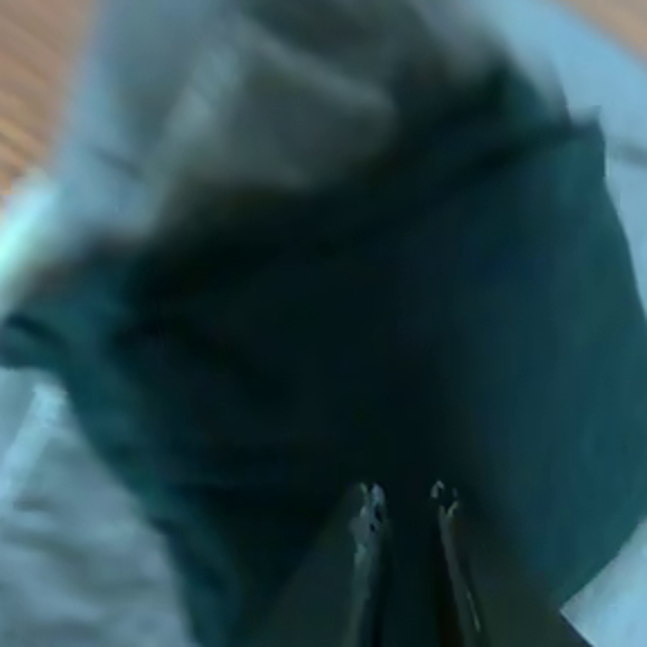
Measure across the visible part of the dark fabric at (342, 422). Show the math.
True span ≈ 16.9 cm
Opposite edges: (148, 513), (634, 288)
Apparent span = sqrt((634 - 148)^2 + (513 - 288)^2) = 536 px
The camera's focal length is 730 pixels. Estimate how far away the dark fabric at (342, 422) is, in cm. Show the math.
Depth = focal length * true span / apparent span = 730 * 16.9 / 536 = 23.0 cm
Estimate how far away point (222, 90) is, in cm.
24.1
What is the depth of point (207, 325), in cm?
21.1
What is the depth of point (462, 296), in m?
0.23
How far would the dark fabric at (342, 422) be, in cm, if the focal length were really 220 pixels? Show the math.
Depth = focal length * true span / apparent span = 220 * 16.9 / 536 = 6.9 cm
